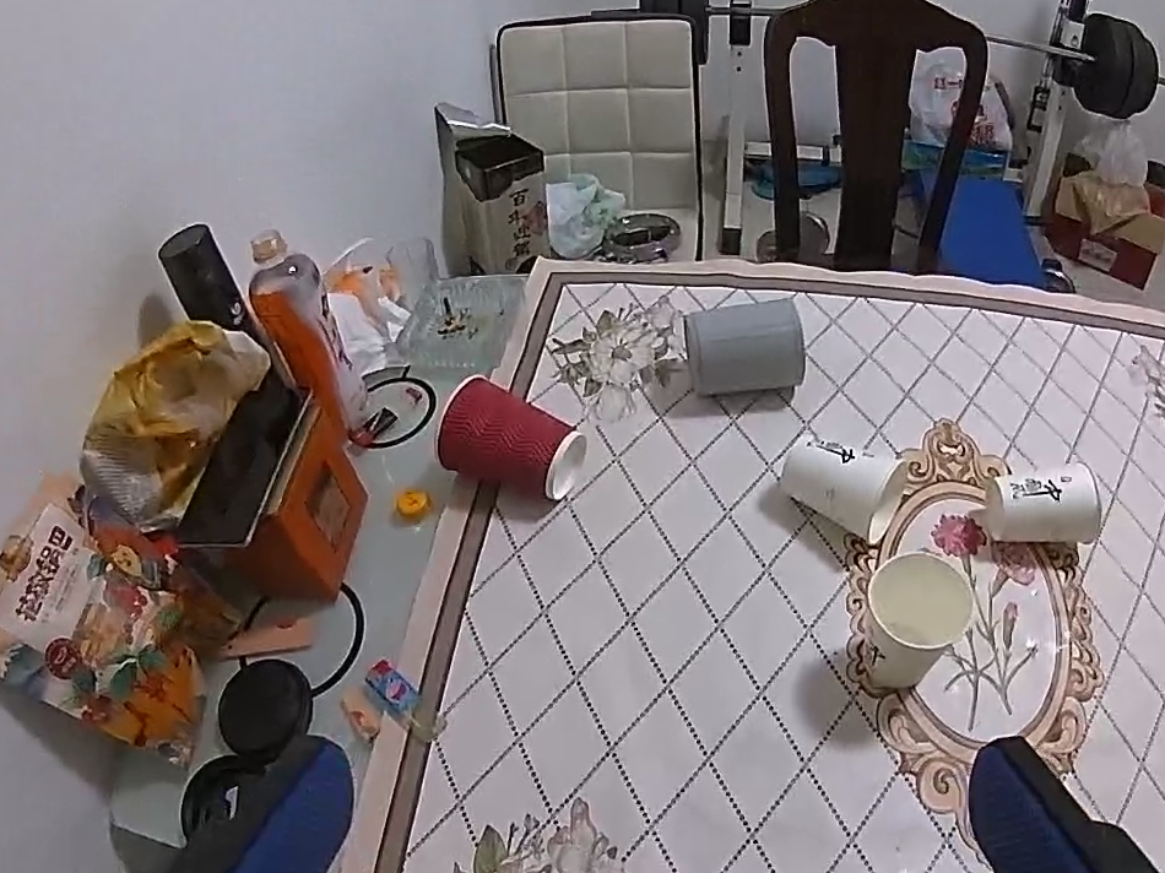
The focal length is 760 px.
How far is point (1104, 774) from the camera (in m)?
0.479
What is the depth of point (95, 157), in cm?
44.8
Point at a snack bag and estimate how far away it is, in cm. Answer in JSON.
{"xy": [95, 622], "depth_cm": 44.8}
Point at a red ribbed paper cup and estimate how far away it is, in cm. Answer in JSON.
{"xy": [497, 434], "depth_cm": 61.8}
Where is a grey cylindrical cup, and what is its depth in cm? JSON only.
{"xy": [742, 345], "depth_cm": 66.9}
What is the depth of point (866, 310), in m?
0.800
